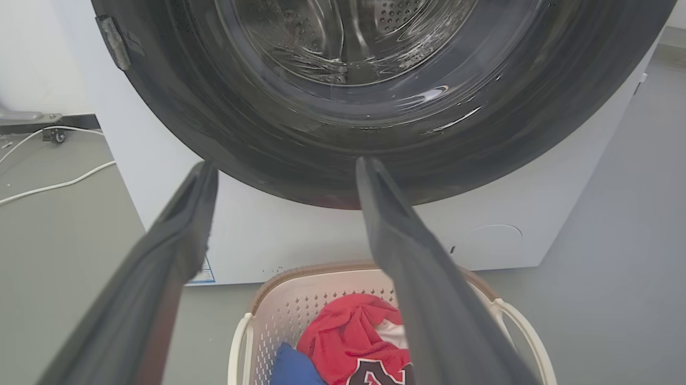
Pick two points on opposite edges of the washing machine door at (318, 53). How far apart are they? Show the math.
True size ≈ 48.2 cm
Edges: (110, 53), (646, 53)
Apparent size = 646 - 110 = 536 px
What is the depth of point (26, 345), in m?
0.539
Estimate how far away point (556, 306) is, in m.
0.540
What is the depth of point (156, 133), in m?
0.398
